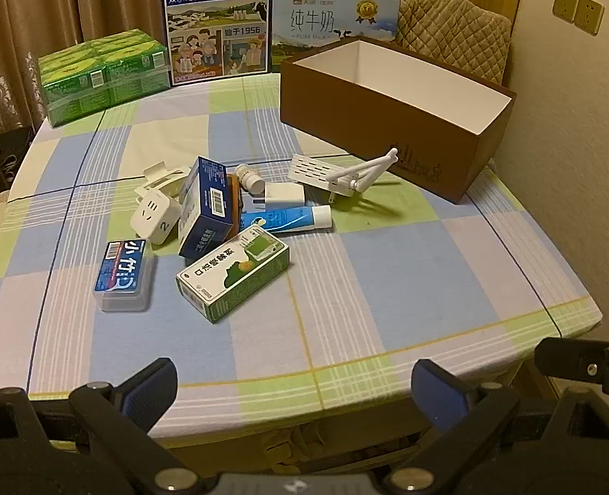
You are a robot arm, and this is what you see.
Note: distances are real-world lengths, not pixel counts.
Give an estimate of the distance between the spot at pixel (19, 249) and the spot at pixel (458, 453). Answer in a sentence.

They're about 561 millimeters apart.

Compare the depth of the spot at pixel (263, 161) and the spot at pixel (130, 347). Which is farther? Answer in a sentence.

The spot at pixel (263, 161) is farther.

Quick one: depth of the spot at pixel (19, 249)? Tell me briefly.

Somewhere near 444 millimeters.

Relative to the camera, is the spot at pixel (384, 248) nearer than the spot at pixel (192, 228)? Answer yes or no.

No

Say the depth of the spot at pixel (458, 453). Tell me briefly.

Looks like 64 millimeters.

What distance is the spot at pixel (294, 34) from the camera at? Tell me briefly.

About 779 millimeters from the camera.

